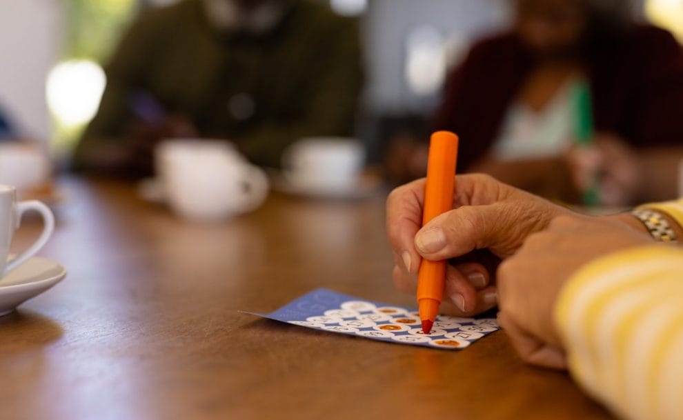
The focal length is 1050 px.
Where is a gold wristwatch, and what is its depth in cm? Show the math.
Position in the image: (656, 225)
Opposite edges: (636, 209), (675, 241)
Span in pixels = sqrt((675 - 636)**2 + (241 - 209)**2) = 50 px
True span ~ 3.2 cm
Distance = focal length * true span / span in pixels = 1050 * 3.2 / 50 = 67.2 cm
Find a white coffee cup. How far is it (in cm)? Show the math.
Position in the image: (209, 179)
Opposite edges: (155, 161), (264, 197)
Span in pixels = sqrt((264 - 155)**2 + (197 - 161)**2) = 115 px
True span ~ 11.6 cm
Distance = focal length * true span / span in pixels = 1050 * 11.6 / 115 = 105.9 cm
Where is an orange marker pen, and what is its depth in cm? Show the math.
Position in the image: (432, 210)
Opposite edges: (426, 332), (445, 131)
Span in pixels = sqrt((445 - 426)**2 + (332 - 131)**2) = 202 px
True span ~ 11.8 cm
Distance = focal length * true span / span in pixels = 1050 * 11.8 / 202 = 61.3 cm
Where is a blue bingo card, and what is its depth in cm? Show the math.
Position in the image: (379, 321)
Opposite edges: (251, 313), (495, 330)
Span in pixels = sqrt((495 - 251)**2 + (330 - 313)**2) = 245 px
True span ~ 14.6 cm
Distance = focal length * true span / span in pixels = 1050 * 14.6 / 245 = 62.6 cm
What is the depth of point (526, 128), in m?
1.64
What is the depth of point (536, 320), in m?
0.53
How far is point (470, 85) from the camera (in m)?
1.74
